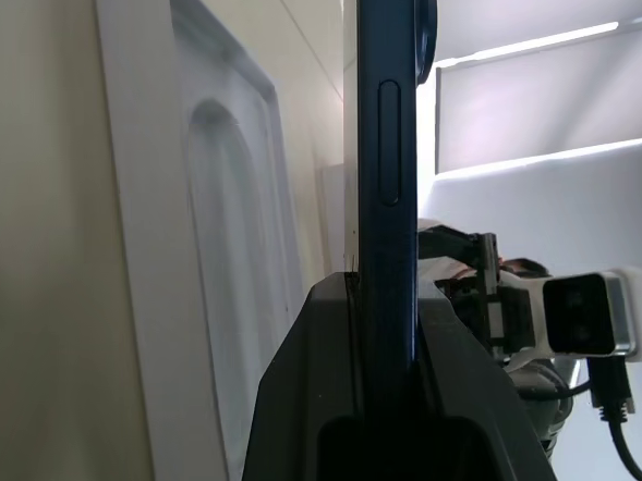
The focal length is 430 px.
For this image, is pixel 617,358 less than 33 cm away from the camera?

yes

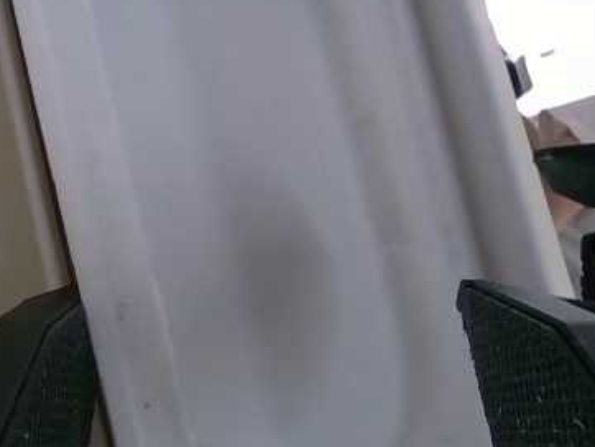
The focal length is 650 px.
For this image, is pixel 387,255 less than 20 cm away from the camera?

yes

